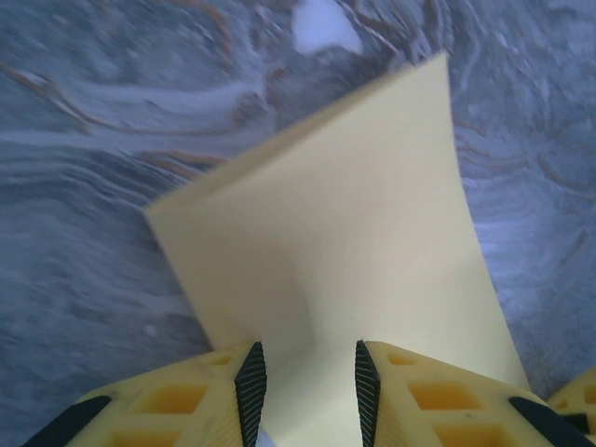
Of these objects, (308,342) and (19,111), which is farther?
(308,342)

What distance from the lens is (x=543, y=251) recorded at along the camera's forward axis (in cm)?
15.3

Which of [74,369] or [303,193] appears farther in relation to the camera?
[303,193]

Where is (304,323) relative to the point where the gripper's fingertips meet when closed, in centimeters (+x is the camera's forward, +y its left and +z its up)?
(0.8, 0.1, 0.8)

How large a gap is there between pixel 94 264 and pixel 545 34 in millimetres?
179

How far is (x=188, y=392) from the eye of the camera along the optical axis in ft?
0.227

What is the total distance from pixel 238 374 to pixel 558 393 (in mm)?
161

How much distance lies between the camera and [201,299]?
8.7 cm

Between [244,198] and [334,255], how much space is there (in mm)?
31

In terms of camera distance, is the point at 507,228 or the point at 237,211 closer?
the point at 237,211

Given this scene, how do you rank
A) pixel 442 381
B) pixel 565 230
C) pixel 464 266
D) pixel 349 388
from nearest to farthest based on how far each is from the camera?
1. pixel 442 381
2. pixel 349 388
3. pixel 464 266
4. pixel 565 230

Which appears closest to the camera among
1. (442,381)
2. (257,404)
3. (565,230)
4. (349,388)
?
(442,381)

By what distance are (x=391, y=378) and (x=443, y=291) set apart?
0.217 ft

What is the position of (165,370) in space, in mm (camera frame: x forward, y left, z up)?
(72, 27, -29)

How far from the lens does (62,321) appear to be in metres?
0.074

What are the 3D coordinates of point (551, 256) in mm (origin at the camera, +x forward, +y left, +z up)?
(156, -107, -14)

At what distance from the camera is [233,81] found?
0.290 ft

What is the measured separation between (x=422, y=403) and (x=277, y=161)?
0.208 feet

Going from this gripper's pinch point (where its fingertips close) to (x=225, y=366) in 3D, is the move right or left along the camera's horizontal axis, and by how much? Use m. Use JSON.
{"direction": "left", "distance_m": 0.017}

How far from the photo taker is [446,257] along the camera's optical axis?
126 mm

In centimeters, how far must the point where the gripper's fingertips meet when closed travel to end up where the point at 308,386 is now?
1.4

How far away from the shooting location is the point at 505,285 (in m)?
0.142

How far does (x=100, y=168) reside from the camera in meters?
0.076

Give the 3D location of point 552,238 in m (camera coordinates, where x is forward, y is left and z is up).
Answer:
(0.156, -0.108, -0.006)

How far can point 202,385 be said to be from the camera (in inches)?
2.68

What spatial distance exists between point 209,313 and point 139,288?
0.017 metres

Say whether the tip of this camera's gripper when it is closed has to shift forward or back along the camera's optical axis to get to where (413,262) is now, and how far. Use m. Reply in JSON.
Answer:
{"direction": "forward", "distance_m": 0.026}
